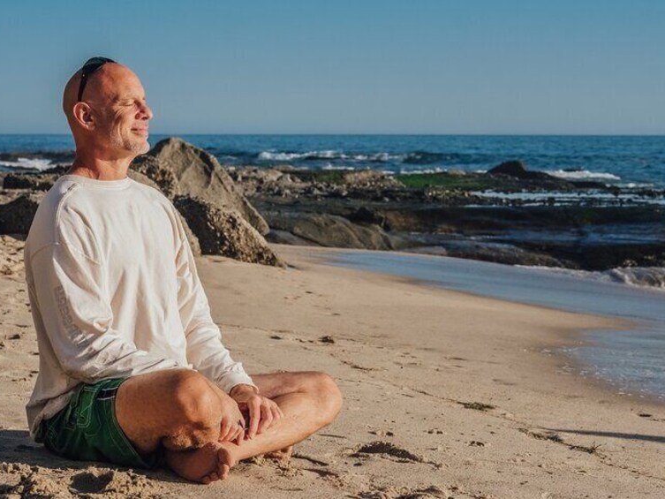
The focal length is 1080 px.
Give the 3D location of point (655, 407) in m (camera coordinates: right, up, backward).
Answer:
(2.00, -0.98, -6.66)

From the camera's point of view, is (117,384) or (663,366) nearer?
(117,384)

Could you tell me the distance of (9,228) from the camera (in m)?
12.0

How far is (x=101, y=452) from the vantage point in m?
3.97

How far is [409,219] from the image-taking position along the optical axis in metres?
22.3

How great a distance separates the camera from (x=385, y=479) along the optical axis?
411 centimetres

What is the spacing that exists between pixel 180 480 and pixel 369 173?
121 ft

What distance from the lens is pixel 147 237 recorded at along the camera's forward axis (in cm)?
395

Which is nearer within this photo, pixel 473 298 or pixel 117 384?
pixel 117 384

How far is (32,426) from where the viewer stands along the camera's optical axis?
4117mm

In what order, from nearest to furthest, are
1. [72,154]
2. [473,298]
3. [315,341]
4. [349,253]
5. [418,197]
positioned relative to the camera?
1. [315,341]
2. [473,298]
3. [349,253]
4. [418,197]
5. [72,154]

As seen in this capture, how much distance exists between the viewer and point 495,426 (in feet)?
18.0

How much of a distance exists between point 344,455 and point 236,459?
705 mm

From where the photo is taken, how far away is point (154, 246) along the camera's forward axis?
156 inches

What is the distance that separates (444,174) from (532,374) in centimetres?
3479

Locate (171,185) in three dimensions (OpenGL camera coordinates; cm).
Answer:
(-215, 86, -1445)

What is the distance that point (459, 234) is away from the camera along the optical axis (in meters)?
21.0

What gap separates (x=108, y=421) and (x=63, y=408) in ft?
0.77

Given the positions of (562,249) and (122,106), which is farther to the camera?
(562,249)

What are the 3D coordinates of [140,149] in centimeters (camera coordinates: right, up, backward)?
(-71, 37, -402)

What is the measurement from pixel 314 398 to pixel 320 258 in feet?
35.6

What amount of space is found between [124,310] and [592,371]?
4859 millimetres

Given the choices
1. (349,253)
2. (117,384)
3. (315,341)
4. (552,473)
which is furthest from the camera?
(349,253)
